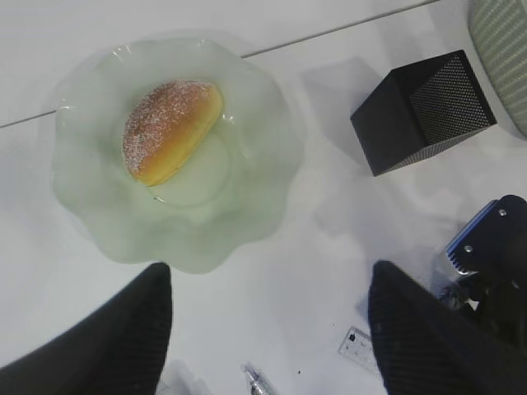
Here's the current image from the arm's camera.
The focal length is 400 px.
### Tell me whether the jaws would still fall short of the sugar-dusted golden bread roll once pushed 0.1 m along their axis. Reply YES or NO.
YES

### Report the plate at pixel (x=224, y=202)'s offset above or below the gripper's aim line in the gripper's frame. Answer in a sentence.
It's 0.091 m down.

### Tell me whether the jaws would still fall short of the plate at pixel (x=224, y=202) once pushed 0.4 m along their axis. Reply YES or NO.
NO

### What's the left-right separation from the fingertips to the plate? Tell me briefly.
About 0.044 m left.

